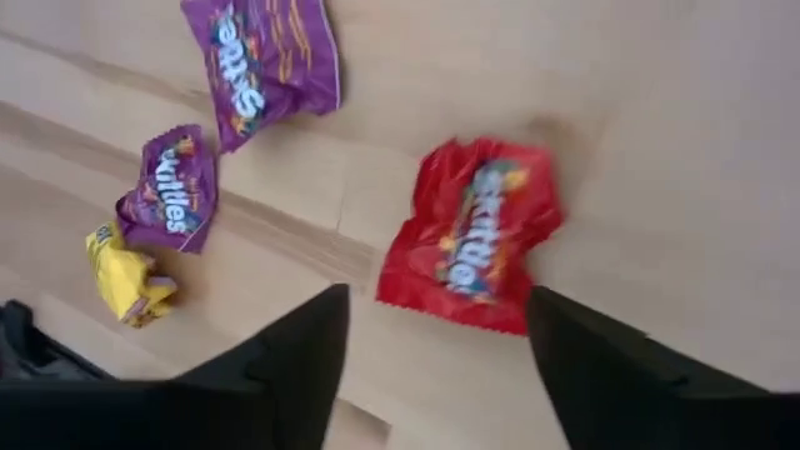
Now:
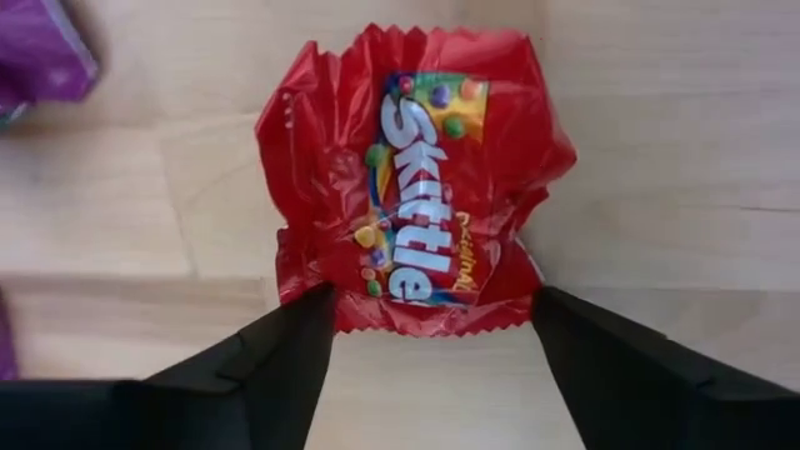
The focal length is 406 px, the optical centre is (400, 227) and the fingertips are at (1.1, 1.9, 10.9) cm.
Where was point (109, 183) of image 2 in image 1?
[316, 164]
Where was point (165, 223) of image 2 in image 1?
[335, 196]
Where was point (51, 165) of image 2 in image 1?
[289, 145]
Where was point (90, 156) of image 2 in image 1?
[313, 147]
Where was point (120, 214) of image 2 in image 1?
[313, 183]
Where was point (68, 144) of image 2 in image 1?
[303, 137]
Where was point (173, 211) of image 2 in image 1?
[342, 191]
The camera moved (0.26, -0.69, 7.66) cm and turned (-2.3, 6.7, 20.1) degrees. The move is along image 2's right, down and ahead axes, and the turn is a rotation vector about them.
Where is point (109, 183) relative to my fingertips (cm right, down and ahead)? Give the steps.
In image 1: (316, 164)
Lens distortion: small
With the camera's turn undone = (316, 164) rotated by (2.3, -6.7, -20.1) degrees = (245, 188)
Disparity in x = 245 - 109 = 136 px
Pixels from centre = 245 - 400 = -155 px
Depth = (focal length · move right - pixels from centre · move ahead) / disparity = (406 · 0.26 - (-155) · 7.66) / 136 = (105.56 - (-1187.3)) / 136 = 1292.86 / 136 = 9.5 cm
Right of the camera = (x - centre x) · depth / focal length = (109 - 400) · 9.5 / 406 = -6.8 cm
Down from the camera = (y - centre y) · depth / focal length = (183 - 227) · 9.5 / 406 = -1.0 cm
Offset = (right, down, depth) - fingertips = (-6.8, -1.0, 9.5) - (1.1, 1.9, 10.9) = (-7.9, -2.9, -1.4) cm
Would closing now pinch that exact spot? no
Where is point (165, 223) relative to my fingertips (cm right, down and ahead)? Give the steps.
In image 1: (335, 196)
Lens distortion: small
With the camera's turn undone = (335, 196) rotated by (2.3, -6.7, -20.1) degrees = (276, 212)
Disparity in x = 276 - 165 = 111 px
Pixels from centre = 276 - 400 = -124 px
Depth = (focal length · move right - pixels from centre · move ahead) / disparity = (406 · 0.26 - (-124) · 7.66) / 111 = (105.56 - (-949.84)) / 111 = 1055.4 / 111 = 9.5 cm
Right of the camera = (x - centre x) · depth / focal length = (165 - 400) · 9.5 / 406 = -5.5 cm
Down from the camera = (y - centre y) · depth / focal length = (223 - 227) · 9.5 / 406 = -0.1 cm
Offset = (right, down, depth) - fingertips = (-5.5, -0.1, 9.5) - (1.1, 1.9, 10.9) = (-6.6, -2.0, -1.4) cm
Would closing now pinch that exact spot? no
